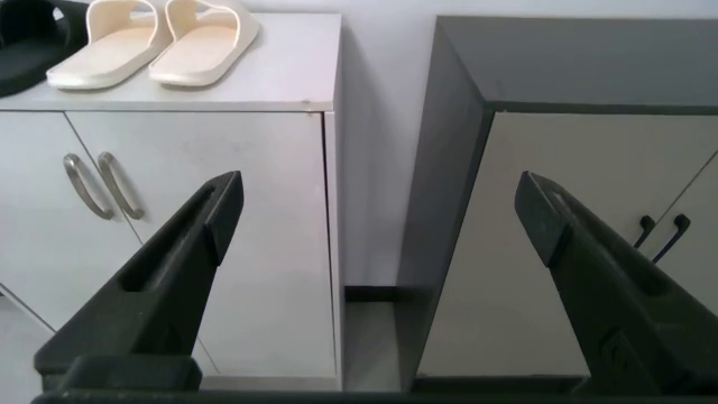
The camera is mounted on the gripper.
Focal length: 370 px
> Estimate how far from the lens the spot at pixel (x=148, y=144) is. (Unit: centimetres) Tell me briefly.
About 38.2 cm.
> Estimate how far from the lens the spot at pixel (x=129, y=139) is. (Unit: centimetres) Tell me briefly.
About 37.8 cm.
> Estimate how far from the lens the spot at pixel (x=132, y=130) is. (Unit: centimetres) Tell me briefly.
About 37.2 cm.
> Estimate how far from the lens the spot at pixel (x=165, y=134) is. (Unit: centimetres) Tell me briefly.
About 37.6 cm.
> Estimate how far from the lens the spot at pixel (x=385, y=30) is. (Unit: centimetres) Tell me briefly.
About 58.6 cm.
> Estimate how far from the lens the spot at pixel (x=167, y=116) is. (Unit: centimetres) Tell me briefly.
About 36.5 cm.
> Is the spot at pixel (x=518, y=108) more than 50 cm from where the picture was taken? Return a boolean.
false
> Judging from the image, how far is the spot at pixel (x=518, y=108) from the spot at pixel (x=385, y=30), in centimetres? Answer in a sentence.
It comes to 30.9 cm.
